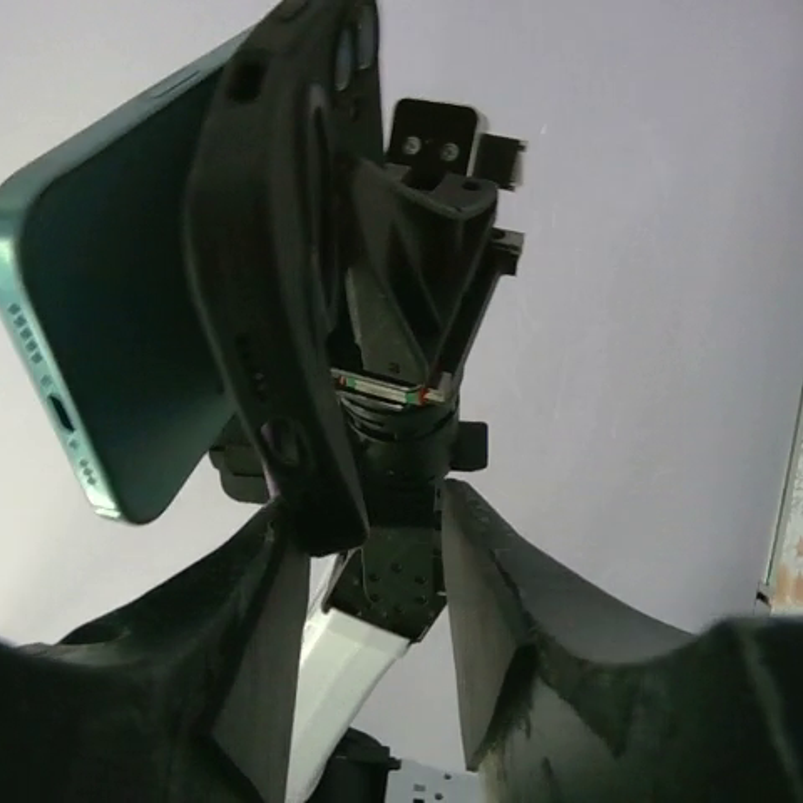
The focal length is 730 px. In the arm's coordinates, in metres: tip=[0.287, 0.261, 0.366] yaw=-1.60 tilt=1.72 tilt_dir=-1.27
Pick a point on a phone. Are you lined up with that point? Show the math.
Phone: pixel (81, 225)
Going straight down, the gripper lands: right of the image
Error right in the image ≈ 0.022 m (as if seen from straight overhead; perspective puts the point's pixel left of the landing spot)
Error up in the image ≈ -0.052 m
Image right, in the arm's axes = (cos(yaw), sin(yaw)) = (cos(-1.60), sin(-1.60)) = (-0.029, -1.000)
Image up, in the arm's axes = (-sin(yaw), cos(yaw)) = (1.000, -0.029)
Move = error right × image right + error up × image up = 0.022 × (-0.029, -1.000) + (-0.052) × (1.000, -0.029) = (-0.053, -0.020) m
Goal = tip + move = (0.287, 0.261) + (-0.053, -0.020) = (0.234, 0.241) m
Length of the move = √((-0.053)² + (-0.020)²) = 0.057 m
Lined up (within 0.02 m)? 0.057 ≥ 0.02, so no
